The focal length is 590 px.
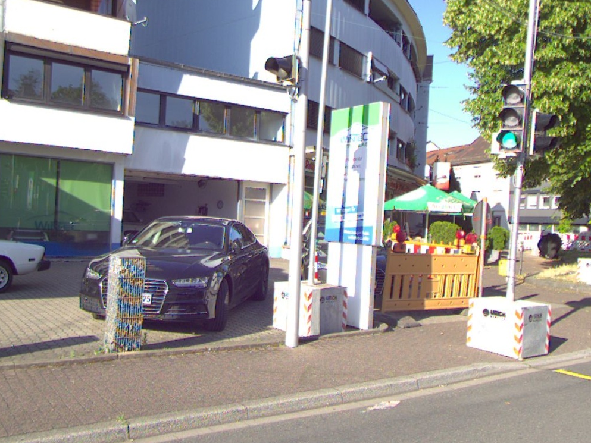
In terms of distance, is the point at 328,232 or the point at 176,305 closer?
the point at 176,305

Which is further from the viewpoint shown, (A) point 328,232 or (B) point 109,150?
(B) point 109,150

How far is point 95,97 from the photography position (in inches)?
739

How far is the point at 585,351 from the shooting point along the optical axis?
8079 millimetres

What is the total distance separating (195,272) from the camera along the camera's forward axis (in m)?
7.25

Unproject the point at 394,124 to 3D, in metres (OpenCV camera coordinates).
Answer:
(4.89, -4.72, 30.43)

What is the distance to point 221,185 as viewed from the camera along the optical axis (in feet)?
75.7

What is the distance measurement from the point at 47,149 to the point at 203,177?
8.32 m

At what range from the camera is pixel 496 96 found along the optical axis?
763 centimetres

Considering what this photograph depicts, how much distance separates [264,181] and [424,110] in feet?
78.7

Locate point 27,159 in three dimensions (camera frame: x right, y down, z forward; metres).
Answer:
(-7.61, -1.68, 15.88)

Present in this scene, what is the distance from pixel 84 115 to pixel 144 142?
232 centimetres

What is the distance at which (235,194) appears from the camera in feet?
67.7

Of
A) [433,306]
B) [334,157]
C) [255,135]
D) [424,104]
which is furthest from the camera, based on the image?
[424,104]

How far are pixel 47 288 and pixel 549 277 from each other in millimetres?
12159

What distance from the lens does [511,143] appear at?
24.8 ft

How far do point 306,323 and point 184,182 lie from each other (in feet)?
58.5

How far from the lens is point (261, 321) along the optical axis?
8061 millimetres

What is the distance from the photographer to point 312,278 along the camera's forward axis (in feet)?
29.1

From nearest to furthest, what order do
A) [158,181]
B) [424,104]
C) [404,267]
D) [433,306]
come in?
[404,267]
[433,306]
[158,181]
[424,104]

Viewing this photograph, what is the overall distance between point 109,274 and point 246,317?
2.86 m

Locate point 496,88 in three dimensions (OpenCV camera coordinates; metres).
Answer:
(2.49, -1.61, 7.69)

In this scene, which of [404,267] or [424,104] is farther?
[424,104]
